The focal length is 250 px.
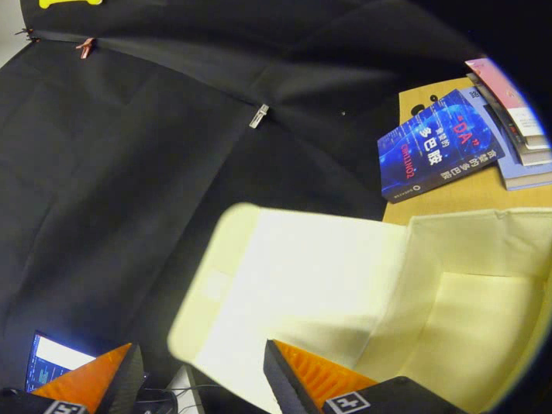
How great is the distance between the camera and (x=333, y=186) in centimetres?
91.4

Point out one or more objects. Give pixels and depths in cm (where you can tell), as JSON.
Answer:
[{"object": "blue book", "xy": [432, 150]}, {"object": "lit screen", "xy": [52, 358], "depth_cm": 36.1}, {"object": "cream storage box", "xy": [474, 327]}, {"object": "wooden table", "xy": [467, 195]}]

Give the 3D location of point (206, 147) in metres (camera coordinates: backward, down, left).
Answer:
(-0.771, -0.221, 0.208)

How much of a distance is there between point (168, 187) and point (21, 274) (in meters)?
0.578

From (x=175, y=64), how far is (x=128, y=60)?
186mm

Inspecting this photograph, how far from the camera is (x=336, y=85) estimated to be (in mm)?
752

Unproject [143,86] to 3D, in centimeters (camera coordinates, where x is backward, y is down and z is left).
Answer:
(-70.8, -50.6, 40.8)

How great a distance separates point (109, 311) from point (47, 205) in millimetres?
428

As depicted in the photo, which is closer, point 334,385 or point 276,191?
point 334,385

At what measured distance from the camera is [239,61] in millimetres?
729

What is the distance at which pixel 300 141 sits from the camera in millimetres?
896

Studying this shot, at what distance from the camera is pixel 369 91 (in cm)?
73.2

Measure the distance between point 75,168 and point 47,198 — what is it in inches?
5.38

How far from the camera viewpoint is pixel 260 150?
0.826 metres

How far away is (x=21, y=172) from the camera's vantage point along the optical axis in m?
0.486

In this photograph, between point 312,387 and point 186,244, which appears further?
point 186,244

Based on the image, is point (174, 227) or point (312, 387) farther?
point (174, 227)

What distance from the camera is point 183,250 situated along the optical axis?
0.690 meters
